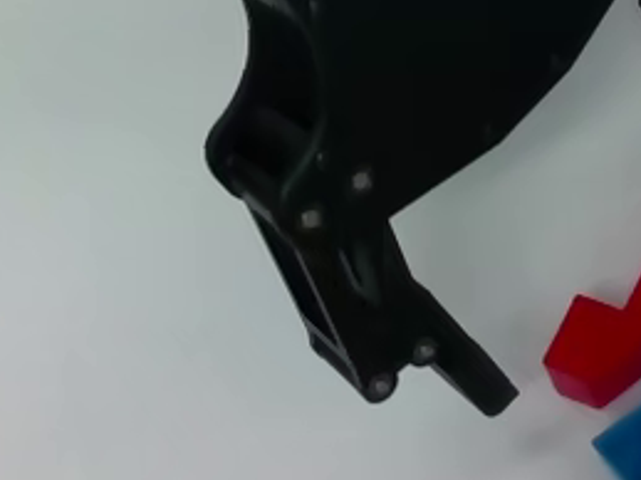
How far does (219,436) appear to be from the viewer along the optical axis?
316 millimetres

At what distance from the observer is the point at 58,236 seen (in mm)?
356

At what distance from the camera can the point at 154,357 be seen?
330 millimetres

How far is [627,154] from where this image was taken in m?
0.316

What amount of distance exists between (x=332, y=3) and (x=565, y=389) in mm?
126

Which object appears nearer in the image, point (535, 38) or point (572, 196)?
point (535, 38)

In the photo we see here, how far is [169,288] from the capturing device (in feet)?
1.108

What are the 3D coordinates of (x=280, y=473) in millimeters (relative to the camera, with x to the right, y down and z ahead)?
(-8, 47, 307)

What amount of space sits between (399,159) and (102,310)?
0.146m

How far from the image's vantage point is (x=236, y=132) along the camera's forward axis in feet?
0.729

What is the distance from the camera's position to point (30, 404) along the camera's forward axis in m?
0.335

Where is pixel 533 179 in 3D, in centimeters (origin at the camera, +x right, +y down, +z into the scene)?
(4.5, -1.3, 32.0)

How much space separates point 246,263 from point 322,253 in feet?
0.386

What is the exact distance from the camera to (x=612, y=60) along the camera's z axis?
327 millimetres

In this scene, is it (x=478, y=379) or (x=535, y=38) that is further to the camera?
(x=478, y=379)

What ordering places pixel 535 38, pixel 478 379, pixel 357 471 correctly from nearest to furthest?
pixel 535 38 < pixel 478 379 < pixel 357 471

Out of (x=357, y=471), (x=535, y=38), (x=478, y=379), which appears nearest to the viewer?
(x=535, y=38)

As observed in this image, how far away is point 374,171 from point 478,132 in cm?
1.6

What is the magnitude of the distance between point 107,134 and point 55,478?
0.284 feet

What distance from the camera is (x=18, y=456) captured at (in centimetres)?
33.0

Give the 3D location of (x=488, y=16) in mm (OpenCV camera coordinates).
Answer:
(23, -30, 200)

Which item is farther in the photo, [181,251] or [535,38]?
[181,251]

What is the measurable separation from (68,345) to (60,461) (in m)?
0.027
